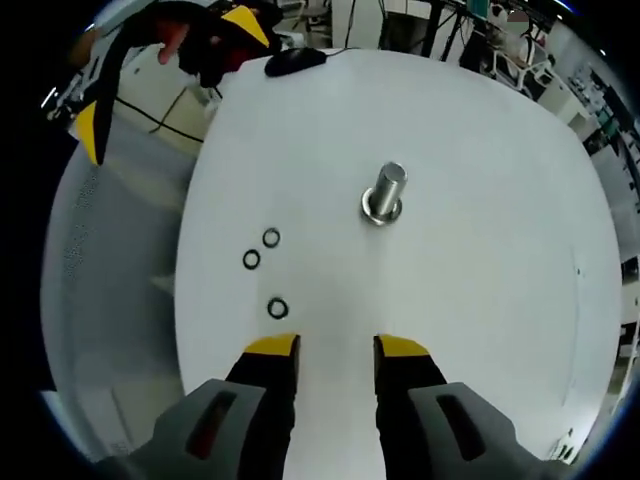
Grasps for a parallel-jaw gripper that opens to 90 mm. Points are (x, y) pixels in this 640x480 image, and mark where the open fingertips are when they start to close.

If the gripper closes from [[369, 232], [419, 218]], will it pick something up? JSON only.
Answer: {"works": false, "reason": "misses"}

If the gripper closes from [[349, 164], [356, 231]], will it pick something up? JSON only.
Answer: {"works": false, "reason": "slips"}

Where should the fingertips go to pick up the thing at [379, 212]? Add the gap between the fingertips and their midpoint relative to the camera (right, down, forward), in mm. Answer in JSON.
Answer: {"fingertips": [[360, 184], [409, 206]], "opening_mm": 41, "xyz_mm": [44, -38, 154]}

